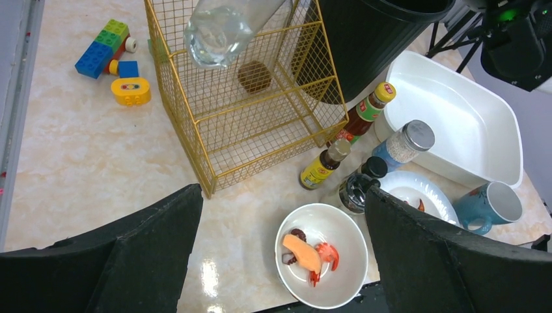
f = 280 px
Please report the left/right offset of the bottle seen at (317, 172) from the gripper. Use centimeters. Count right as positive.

6.2

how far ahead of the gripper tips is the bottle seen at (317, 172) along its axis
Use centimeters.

21.0

